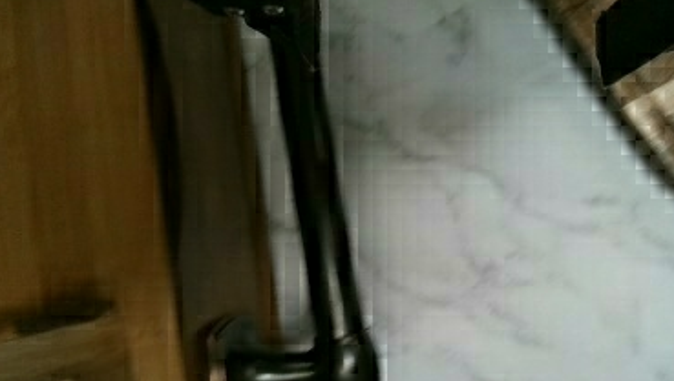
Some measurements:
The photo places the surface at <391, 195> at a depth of 31.2 centimetres.
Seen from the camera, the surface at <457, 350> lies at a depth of 30.1 centimetres.
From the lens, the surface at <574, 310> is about 29.2 centimetres away.
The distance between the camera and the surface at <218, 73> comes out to 28.5 centimetres.
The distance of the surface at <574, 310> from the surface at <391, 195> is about 11.1 centimetres.
